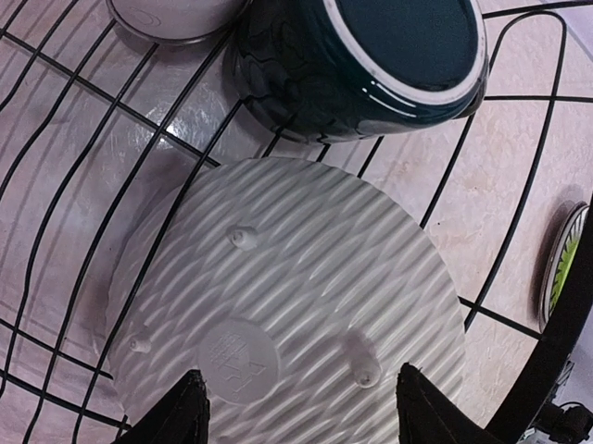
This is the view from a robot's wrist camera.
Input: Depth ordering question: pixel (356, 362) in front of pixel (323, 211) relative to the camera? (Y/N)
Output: Y
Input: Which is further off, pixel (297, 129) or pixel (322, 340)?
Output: Pixel (297, 129)
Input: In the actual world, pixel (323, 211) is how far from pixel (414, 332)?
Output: ~59 mm
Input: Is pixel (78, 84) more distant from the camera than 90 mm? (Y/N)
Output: Y
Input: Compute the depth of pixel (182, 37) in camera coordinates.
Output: ~130 mm
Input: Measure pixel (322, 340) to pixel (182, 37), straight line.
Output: ~145 mm
